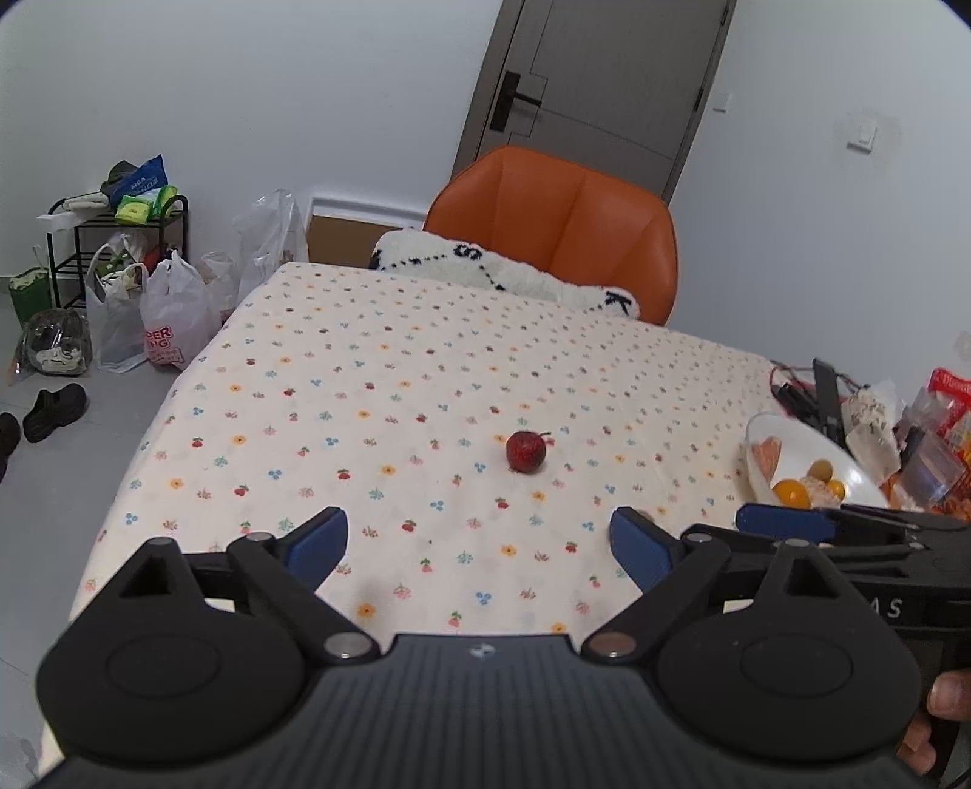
Operator: Can you estimate how wide the small red fruit near <524, 448> actually is?
A) 1.4in B) 1.0in
Robot: B) 1.0in
Operator: In terms of distance to the camera, which is greater: the small red fruit near <524, 448> or the white plate near <804, 445>?
A) the small red fruit B) the white plate
Robot: B) the white plate
Operator: how far is it the small red fruit near <524, 448> to the smaller orange near <790, 491>
A) 1.7in B) 0.8in C) 3.7in D) 8.0in
Robot: D) 8.0in
Operator: Distance of the smaller orange near <790, 491> from the lens?
A) 35.3in B) 5.9in C) 10.7in D) 19.4in
Robot: C) 10.7in
